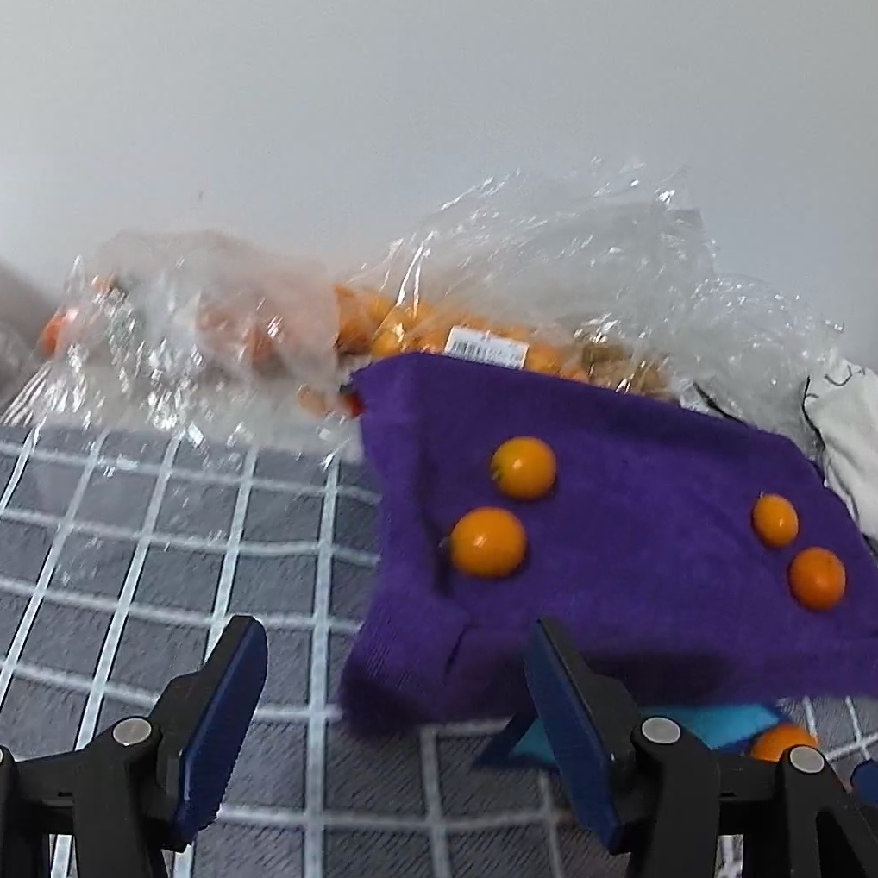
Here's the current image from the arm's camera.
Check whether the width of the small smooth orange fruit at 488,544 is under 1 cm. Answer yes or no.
no
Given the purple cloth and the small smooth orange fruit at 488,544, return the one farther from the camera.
the purple cloth
